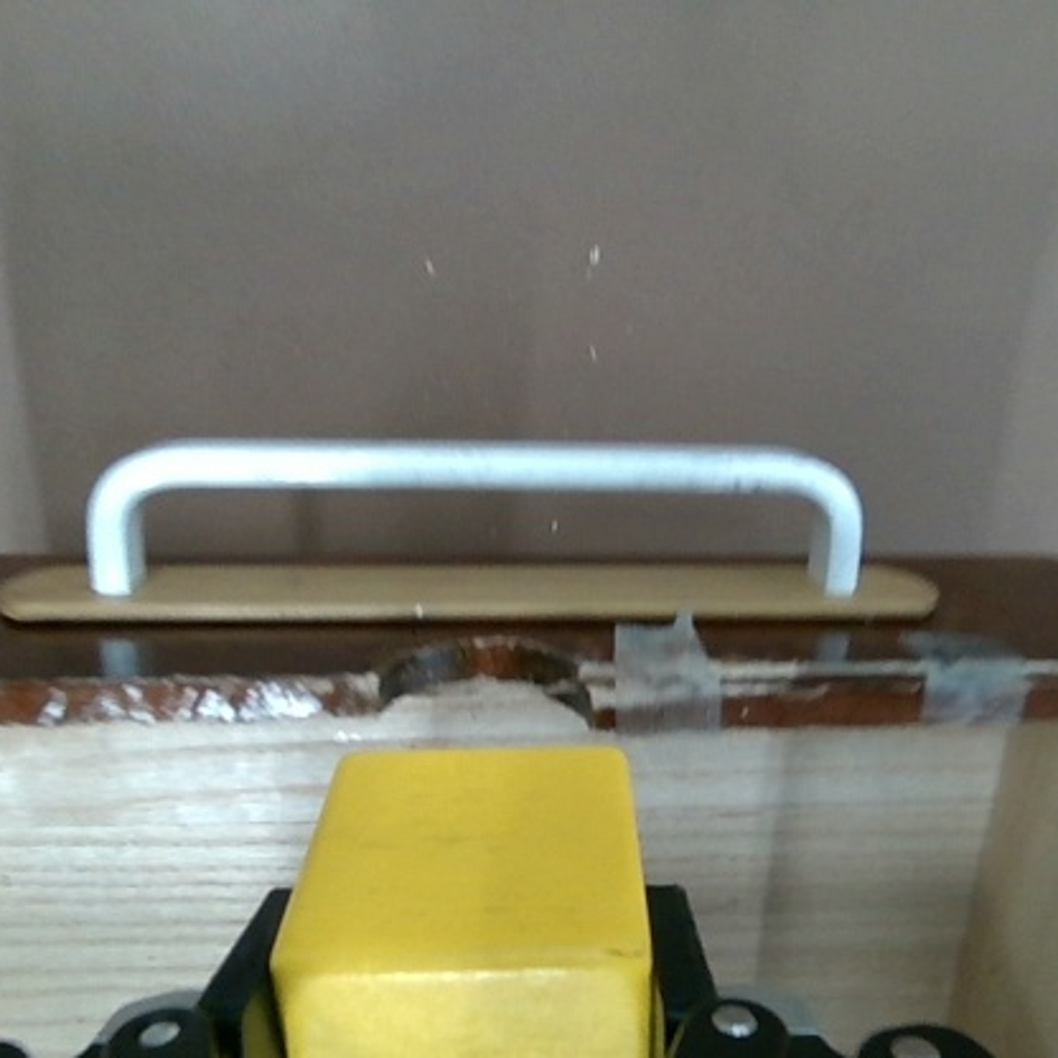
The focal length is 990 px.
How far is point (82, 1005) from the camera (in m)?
0.281
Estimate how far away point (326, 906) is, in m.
0.137
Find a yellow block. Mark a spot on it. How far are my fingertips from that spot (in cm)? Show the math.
Where the fingertips would meet: pixel (475, 932), depth: about 16.4 cm
Yellow block: pixel (464, 937), depth: about 13.1 cm
Ahead = object depth - fingertip depth = 13.1 - 16.4 = -3.3 cm
Right of the fingertips: about 0.1 cm
Down from the fingertips: about -1.1 cm
Straight-line distance = sqrt(ahead^2 + right^2 + down^2) = sqrt((-3.3)^2 + 0.1^2 + (-1.1)^2) = 3.5 cm
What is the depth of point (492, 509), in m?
0.360
